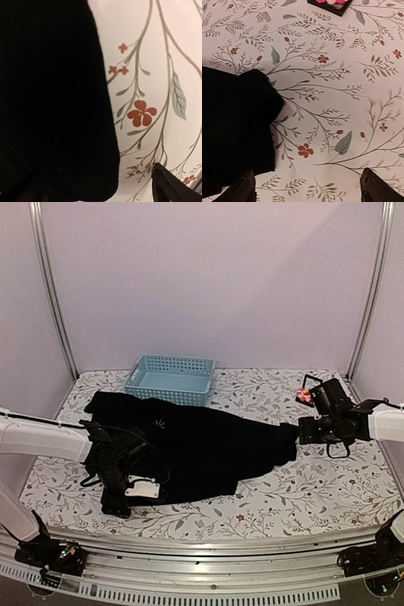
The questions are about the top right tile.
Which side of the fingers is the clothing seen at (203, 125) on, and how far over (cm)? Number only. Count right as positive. -14.7
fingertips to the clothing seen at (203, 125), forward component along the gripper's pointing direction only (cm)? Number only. 9.5
